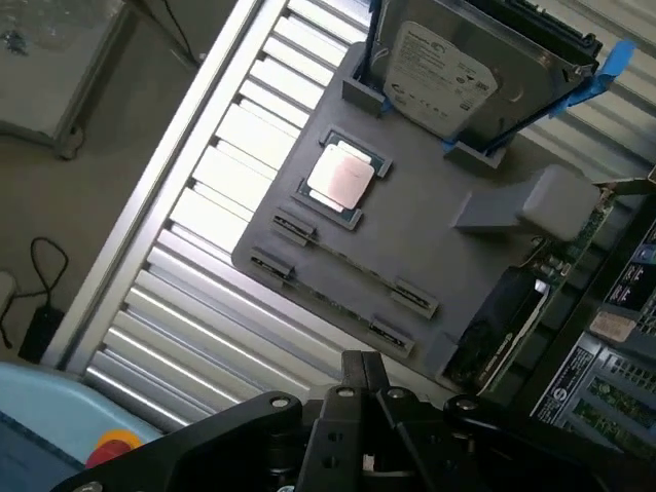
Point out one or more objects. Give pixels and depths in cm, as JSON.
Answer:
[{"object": "ram", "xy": [341, 307], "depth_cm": 32.7}, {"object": "holder", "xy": [450, 268], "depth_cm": 32.4}, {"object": "hard drive", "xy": [450, 68], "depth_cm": 22.0}]

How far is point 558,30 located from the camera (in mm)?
173

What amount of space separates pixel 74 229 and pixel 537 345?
1.282 metres

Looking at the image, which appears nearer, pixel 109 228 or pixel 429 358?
pixel 429 358

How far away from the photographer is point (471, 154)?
0.284 m

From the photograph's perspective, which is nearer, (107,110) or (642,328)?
(642,328)

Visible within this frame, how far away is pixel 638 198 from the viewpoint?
1.065 ft

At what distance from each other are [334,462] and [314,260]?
0.252m

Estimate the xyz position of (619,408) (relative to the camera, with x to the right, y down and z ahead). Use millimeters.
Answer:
(197, 110, 269)

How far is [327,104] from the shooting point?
32.4cm

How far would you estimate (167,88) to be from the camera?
1.172 metres

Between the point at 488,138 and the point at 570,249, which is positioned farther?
the point at 488,138

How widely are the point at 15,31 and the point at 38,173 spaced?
37.9cm

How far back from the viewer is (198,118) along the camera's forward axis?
339 millimetres

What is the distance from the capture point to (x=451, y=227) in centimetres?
32.3

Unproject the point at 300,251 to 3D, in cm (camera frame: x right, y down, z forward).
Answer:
(-2.2, 0.4, 32.7)

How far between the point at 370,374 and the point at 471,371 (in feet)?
0.519

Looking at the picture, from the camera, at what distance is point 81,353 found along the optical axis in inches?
13.42
